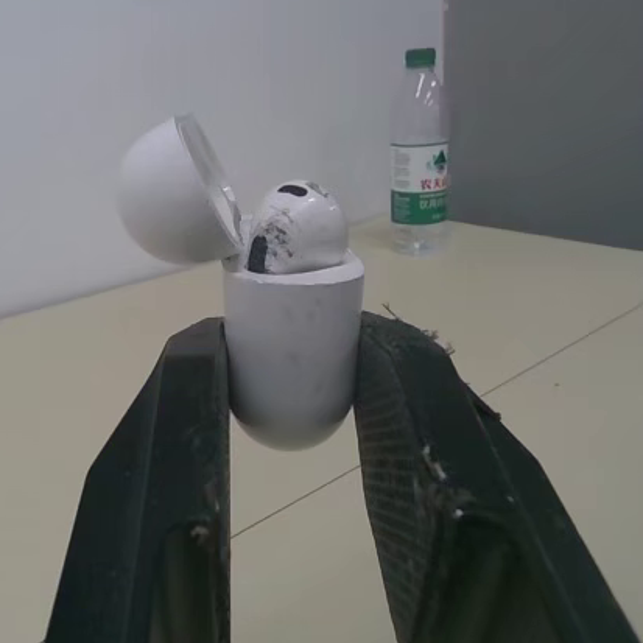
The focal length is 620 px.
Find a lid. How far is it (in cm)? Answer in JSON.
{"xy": [179, 210], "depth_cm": 8.0}
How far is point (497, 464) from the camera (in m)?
0.066
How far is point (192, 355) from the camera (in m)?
0.081
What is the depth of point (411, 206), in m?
0.747
